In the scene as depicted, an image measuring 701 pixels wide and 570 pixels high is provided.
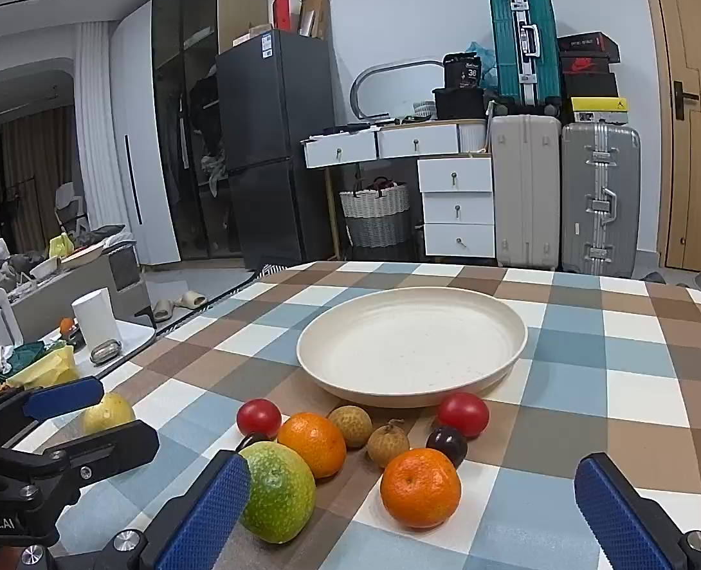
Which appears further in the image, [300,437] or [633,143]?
[633,143]

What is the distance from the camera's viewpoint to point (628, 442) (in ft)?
0.65

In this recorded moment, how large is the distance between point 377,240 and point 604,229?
1272 millimetres

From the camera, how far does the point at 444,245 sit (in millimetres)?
2141

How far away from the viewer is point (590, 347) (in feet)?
1.04

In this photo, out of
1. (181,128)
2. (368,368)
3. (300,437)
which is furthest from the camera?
(181,128)

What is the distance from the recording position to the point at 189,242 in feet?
10.70

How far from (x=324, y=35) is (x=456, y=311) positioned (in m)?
2.75

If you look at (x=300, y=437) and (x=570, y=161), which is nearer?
(x=300, y=437)

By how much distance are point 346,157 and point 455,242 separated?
780 millimetres

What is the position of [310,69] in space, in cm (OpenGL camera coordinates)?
(-31.3, 143.5, -234.5)

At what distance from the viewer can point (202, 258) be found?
3.25 meters

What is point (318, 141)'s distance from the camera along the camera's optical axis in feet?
7.29

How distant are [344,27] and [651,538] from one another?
301.8cm

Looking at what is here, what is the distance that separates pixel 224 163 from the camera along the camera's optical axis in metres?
2.78

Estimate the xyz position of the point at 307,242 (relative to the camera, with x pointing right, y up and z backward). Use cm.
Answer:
(-27.1, 26.7, -247.4)

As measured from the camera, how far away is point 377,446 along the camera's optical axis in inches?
8.69

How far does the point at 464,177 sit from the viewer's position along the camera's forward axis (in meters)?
1.97

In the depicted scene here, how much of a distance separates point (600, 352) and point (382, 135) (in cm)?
200.6

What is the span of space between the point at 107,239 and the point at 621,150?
2580 mm

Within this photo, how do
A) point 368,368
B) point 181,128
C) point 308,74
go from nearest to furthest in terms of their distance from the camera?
point 368,368, point 308,74, point 181,128

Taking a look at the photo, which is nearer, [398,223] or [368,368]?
[368,368]

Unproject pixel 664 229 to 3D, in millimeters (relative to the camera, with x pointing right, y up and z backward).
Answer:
(1889, 429, -1860)
